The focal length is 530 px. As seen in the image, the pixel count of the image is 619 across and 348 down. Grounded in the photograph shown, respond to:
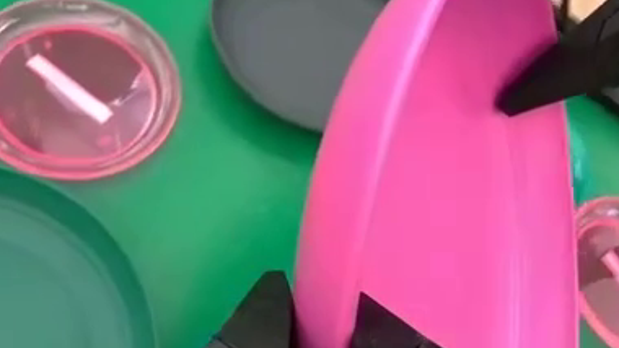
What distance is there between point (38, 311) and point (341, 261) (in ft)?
0.983

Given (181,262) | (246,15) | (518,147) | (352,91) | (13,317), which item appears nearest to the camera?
(352,91)

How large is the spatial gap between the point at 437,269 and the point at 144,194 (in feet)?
0.892

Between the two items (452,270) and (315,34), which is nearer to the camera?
(452,270)

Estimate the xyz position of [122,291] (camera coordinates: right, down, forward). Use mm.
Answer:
(-119, 75, 320)

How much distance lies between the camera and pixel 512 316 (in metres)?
0.202

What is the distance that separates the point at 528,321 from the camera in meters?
0.204

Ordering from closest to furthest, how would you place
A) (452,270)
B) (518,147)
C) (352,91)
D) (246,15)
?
(352,91), (452,270), (518,147), (246,15)

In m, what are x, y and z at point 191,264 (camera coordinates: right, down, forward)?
(-0.085, 0.065, 0.368)

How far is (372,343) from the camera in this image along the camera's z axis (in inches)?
2.88

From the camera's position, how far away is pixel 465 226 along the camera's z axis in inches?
7.05

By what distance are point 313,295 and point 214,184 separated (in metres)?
0.332

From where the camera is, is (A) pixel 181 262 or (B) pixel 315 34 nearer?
(A) pixel 181 262

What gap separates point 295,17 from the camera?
1.672ft

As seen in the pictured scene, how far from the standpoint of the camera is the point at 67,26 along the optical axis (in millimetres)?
409

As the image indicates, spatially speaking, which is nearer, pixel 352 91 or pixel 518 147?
pixel 352 91

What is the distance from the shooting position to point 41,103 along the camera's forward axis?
0.375 metres

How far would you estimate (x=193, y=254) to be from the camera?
1.220 ft

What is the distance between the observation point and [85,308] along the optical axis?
0.318 metres

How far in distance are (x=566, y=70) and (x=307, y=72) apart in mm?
300

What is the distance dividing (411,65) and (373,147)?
16mm

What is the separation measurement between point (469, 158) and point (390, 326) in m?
0.118

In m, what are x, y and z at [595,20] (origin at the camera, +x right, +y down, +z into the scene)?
(0.105, -0.056, 0.211)
